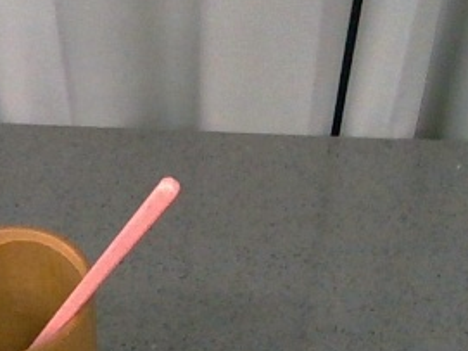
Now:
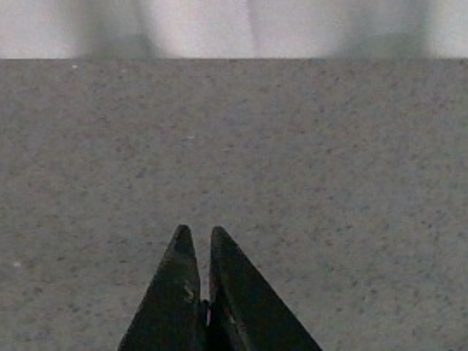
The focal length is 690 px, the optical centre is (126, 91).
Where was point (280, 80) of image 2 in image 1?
[88, 139]
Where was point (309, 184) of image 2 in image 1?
[98, 202]
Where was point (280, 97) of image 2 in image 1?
[86, 150]
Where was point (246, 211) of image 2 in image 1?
[46, 217]
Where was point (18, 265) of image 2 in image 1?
out of view
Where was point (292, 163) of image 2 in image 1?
[88, 189]
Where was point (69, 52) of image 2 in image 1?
out of view
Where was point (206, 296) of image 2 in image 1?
on the gripper
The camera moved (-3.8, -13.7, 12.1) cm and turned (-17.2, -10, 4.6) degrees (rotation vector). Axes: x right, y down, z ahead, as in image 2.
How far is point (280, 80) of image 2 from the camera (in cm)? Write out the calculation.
In image 1: (88, 139)
Lens distortion: small
With the camera's turn undone = (88, 139) rotated by (17.2, 10, -4.6) degrees = (206, -74)
Parallax in y = -74 - 80 = -154 px
Pixels from centre = -74 - 91 = -165 px
Depth = (focal length × move down - pixels from centre × move ahead) / parallax = (690 × (-13.7) - (-165) × 12.1) / (-154) = (-9453 - (-1996.5)) / (-154) = -7456.5 / (-154) = 48.4 cm
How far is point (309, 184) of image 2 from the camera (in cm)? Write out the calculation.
In image 1: (98, 202)
Lens distortion: small
With the camera's turn undone = (98, 202) rotated by (17.2, 10, -4.6) degrees = (220, -10)
Parallax in y = -10 - 184 = -194 px
Pixels from centre = -10 - 91 = -101 px
Depth = (focal length × move down - pixels from centre × move ahead) / parallax = (690 × (-13.7) - (-101) × 12.1) / (-194) = (-9453 - (-1222.1)) / (-194) = -8230.9 / (-194) = 42.4 cm
